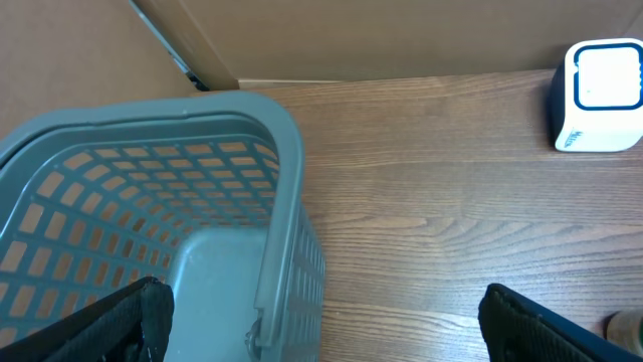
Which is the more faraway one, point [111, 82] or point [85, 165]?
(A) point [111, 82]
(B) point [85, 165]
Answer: A
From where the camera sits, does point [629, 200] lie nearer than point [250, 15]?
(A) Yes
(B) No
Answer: A
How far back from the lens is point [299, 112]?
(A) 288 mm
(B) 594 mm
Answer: B
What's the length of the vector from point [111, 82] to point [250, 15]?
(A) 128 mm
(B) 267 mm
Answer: B
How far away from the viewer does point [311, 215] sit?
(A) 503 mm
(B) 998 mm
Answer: A
